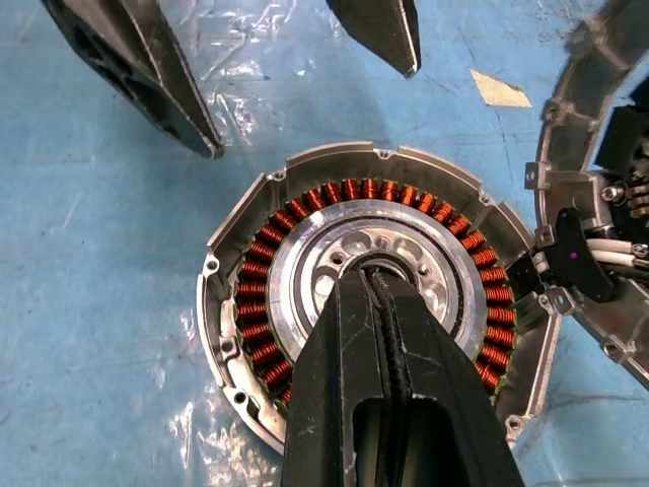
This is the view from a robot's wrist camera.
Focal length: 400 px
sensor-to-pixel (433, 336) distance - 6.9 cm
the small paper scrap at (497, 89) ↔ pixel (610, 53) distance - 10.6 cm
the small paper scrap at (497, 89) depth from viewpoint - 18.8 cm
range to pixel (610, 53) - 8.8 cm
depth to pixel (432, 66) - 19.1 cm
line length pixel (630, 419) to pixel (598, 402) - 0.9 cm
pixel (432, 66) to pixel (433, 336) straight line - 16.2 cm
